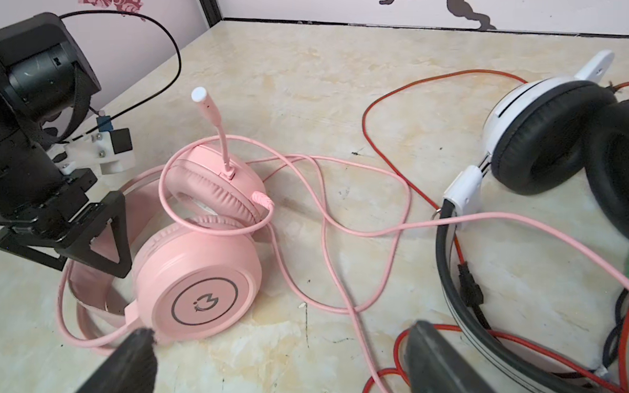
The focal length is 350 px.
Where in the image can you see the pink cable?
(494, 215)

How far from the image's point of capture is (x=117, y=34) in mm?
690

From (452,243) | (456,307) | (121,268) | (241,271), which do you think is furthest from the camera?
(121,268)

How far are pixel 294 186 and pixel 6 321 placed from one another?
13.46 inches

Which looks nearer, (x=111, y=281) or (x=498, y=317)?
(x=498, y=317)

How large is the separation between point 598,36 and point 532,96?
345mm

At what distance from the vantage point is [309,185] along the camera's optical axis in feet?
1.348

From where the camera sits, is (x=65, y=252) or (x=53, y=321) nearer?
(x=65, y=252)

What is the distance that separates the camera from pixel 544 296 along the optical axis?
293mm

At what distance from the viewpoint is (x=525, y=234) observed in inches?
12.80

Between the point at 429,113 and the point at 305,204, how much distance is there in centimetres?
19.2

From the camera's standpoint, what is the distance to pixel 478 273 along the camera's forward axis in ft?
1.022

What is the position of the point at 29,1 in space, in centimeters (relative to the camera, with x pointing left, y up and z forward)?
(51.7, 32.8, 54.9)

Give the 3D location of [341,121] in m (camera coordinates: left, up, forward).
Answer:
(-0.034, 0.096, 0.469)

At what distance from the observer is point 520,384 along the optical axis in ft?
0.860

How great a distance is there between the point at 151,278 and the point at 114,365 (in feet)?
0.633

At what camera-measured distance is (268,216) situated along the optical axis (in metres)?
0.318

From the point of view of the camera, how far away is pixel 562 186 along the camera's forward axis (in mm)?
346
